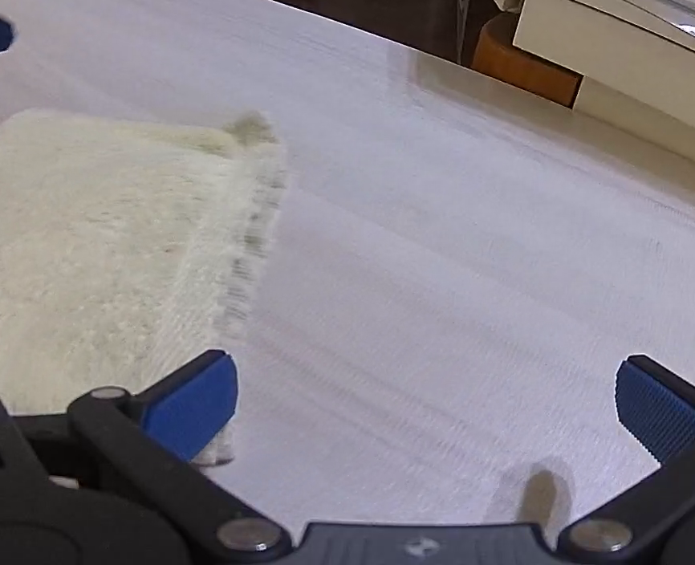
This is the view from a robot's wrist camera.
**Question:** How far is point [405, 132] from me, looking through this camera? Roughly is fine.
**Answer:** Close to 29 centimeters.

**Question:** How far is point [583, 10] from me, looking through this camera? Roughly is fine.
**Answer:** Close to 29 centimeters.

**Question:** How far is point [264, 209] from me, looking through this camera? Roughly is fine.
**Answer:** Close to 22 centimeters.

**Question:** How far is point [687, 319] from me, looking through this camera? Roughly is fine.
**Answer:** Close to 22 centimeters.

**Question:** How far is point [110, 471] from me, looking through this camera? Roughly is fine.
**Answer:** Close to 8 centimeters.

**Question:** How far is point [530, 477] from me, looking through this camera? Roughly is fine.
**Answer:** Close to 16 centimeters.

